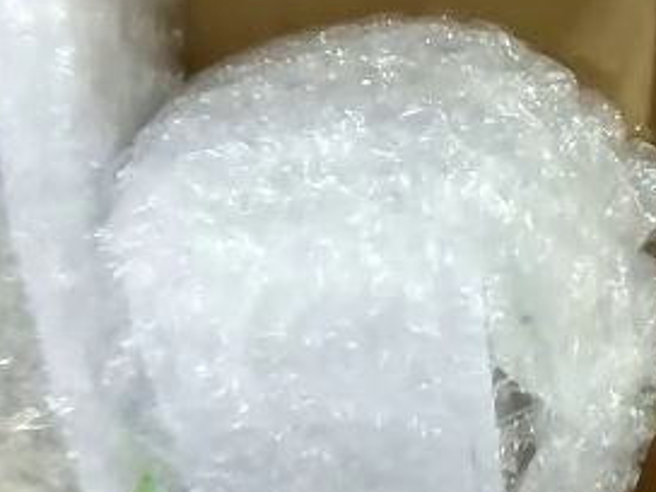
Query: For this image, determine the depth of the point at (198,428). I need it in m.
Result: Roughly 0.109 m.
Query: For this image, determine the depth of the point at (100,194). I need it in m.
Result: Roughly 0.126 m.
Query: For this image, determine the depth of the point at (83,203). I need it in m.
Result: Roughly 0.127 m.
Query: For this image, determine the depth of the point at (611,280). I need it in m.
Result: Roughly 0.103 m.
Query: For this image, determine the depth of the point at (587,254). I need it in m.
Result: Roughly 0.100 m.
Query: For this image, determine the depth of the point at (355,133). I need it in m.
Result: Roughly 0.096 m.
Query: In this picture, how far from the camera is the point at (391,66) in m?
Result: Maybe 0.100 m.
